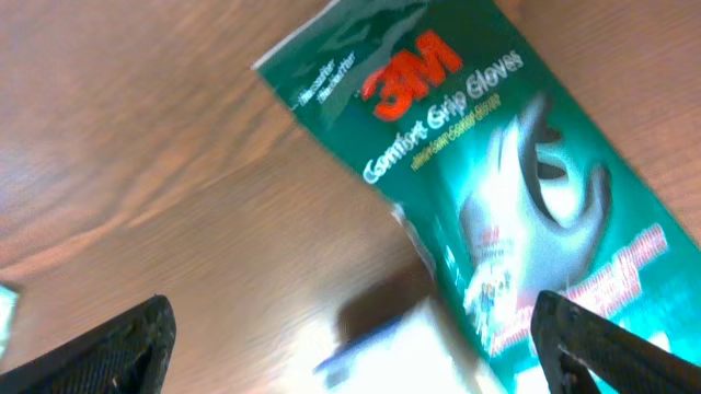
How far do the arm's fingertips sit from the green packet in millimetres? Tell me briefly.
That's about 156 mm.
